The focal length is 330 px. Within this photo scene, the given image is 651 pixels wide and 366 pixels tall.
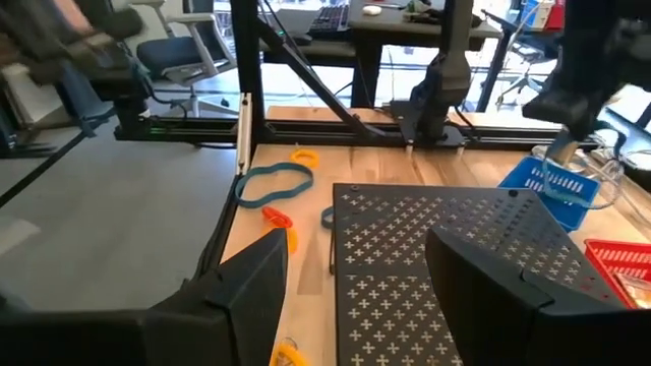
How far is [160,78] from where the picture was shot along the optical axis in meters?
2.111

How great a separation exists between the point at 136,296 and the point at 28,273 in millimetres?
497

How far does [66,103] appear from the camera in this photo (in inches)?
91.49

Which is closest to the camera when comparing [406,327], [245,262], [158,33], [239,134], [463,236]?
[245,262]

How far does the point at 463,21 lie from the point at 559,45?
223mm

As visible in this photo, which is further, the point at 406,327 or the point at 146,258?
the point at 146,258

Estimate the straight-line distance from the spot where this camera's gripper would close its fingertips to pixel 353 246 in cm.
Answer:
17.7

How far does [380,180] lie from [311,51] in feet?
2.024

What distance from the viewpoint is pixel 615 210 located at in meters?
0.562

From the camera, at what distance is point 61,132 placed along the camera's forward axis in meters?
2.295

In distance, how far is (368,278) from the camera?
257mm

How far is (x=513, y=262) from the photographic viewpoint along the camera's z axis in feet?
0.913

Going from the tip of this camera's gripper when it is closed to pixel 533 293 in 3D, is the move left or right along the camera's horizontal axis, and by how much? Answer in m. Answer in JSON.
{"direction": "right", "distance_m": 0.028}

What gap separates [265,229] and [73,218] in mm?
1667

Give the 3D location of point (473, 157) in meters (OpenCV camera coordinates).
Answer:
(0.288, -0.052, 0.669)

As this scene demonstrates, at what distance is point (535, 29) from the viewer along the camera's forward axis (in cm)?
223.7

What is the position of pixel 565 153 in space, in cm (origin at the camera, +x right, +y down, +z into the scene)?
(45.7, -5.8, 64.1)

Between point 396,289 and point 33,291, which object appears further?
point 33,291

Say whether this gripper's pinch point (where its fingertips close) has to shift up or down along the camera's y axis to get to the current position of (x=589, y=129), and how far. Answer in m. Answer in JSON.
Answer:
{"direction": "up", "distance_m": 0.086}

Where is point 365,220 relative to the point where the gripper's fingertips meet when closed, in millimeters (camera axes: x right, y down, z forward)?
(21, 17, 201)

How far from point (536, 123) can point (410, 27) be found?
44.9cm

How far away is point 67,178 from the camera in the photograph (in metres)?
1.889

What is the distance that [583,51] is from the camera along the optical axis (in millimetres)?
361

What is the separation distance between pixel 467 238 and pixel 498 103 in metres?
3.179

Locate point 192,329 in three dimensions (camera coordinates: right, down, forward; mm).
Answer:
(-19, 20, 45)

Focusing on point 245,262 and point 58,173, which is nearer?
point 245,262

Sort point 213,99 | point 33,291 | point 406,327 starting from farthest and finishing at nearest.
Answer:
point 213,99
point 33,291
point 406,327
